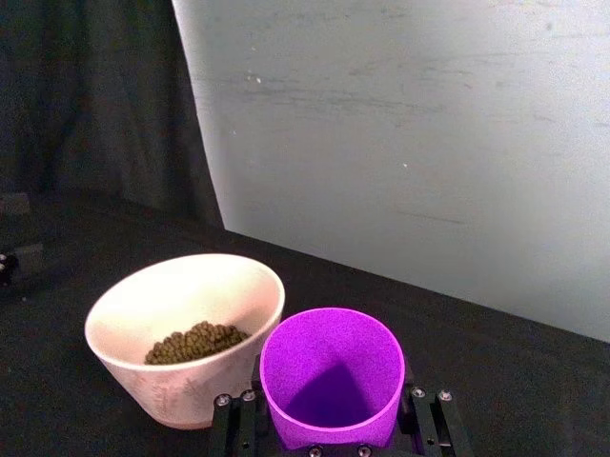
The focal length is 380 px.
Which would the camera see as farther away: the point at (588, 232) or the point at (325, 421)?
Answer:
the point at (588, 232)
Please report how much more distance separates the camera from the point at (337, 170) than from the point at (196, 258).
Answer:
0.426 metres
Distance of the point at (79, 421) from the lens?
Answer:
0.269 metres
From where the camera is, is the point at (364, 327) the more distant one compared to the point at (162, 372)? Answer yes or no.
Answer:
no
